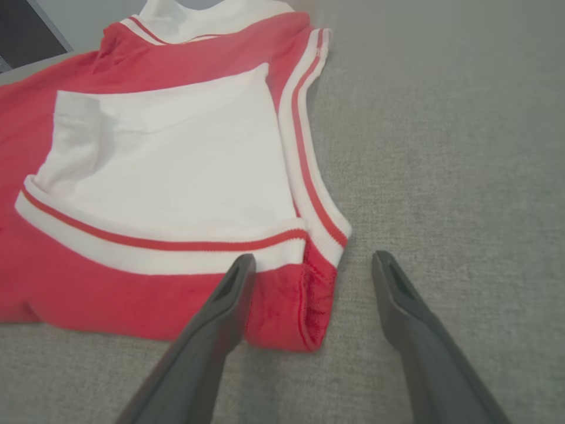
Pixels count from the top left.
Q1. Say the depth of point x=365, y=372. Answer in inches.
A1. It's 3.3 inches away.

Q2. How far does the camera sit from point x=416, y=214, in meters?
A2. That's 0.108 meters.

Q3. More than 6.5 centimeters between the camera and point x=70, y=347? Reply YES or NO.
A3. YES

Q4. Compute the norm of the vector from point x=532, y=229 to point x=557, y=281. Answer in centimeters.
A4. Roughly 1.9 centimeters.

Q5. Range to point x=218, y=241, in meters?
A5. Around 0.122 meters.

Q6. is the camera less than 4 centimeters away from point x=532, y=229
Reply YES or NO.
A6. NO

